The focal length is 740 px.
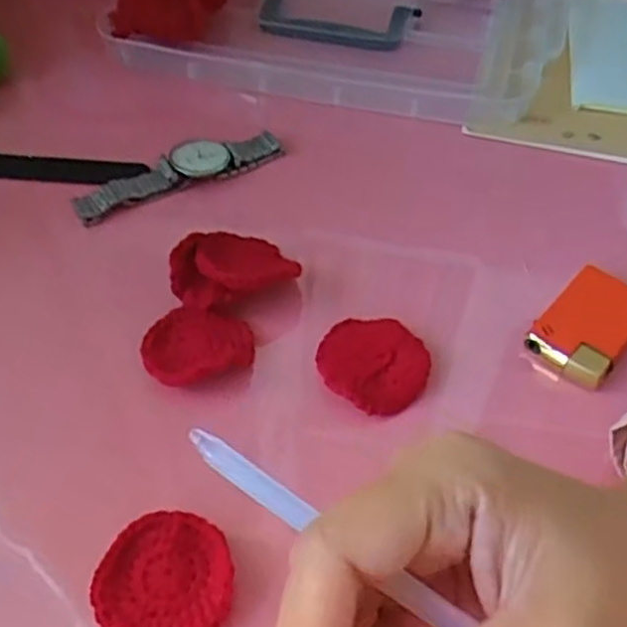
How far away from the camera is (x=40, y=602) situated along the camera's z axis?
3.100 ft

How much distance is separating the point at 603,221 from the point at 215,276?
588mm

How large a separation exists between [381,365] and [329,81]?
20.3 cm

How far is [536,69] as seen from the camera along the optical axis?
18.25 inches

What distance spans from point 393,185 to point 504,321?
0.259m

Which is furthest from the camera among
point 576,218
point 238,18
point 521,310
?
point 521,310

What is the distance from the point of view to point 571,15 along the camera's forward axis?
1.679 ft

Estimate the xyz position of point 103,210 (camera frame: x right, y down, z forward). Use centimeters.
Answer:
(-11.0, -5.4, 39.2)

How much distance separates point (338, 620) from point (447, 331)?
79.5cm

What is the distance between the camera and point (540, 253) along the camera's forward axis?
2.755 ft

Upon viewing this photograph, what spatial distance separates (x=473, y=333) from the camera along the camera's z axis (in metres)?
0.932

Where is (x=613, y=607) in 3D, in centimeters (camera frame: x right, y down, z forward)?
(7.0, 6.8, 17.2)

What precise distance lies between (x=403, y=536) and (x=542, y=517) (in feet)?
0.122

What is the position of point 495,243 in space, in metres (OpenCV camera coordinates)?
(0.203, -0.078, 0.828)

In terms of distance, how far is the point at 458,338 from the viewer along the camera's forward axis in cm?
93.1

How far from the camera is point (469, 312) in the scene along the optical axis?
2.997 ft

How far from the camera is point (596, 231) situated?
0.812 metres

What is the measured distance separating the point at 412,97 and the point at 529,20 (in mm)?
131

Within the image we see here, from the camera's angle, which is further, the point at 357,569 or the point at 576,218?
the point at 576,218

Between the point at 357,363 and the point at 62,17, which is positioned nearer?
the point at 357,363

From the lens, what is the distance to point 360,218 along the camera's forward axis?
0.829 metres

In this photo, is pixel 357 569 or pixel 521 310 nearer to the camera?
pixel 357 569

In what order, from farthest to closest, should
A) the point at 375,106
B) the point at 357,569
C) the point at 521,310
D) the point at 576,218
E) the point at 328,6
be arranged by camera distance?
the point at 521,310 > the point at 576,218 > the point at 328,6 > the point at 375,106 > the point at 357,569
